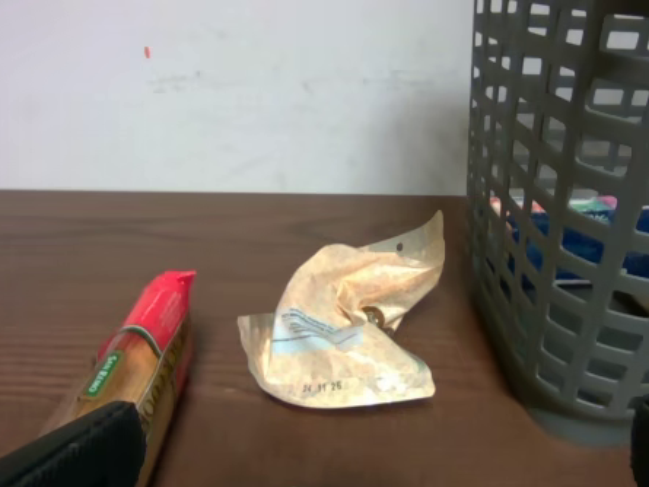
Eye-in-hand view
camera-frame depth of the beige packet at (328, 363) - 30.0 cm
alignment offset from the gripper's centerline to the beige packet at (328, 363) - left: 2.3 cm; down: 11.7 cm
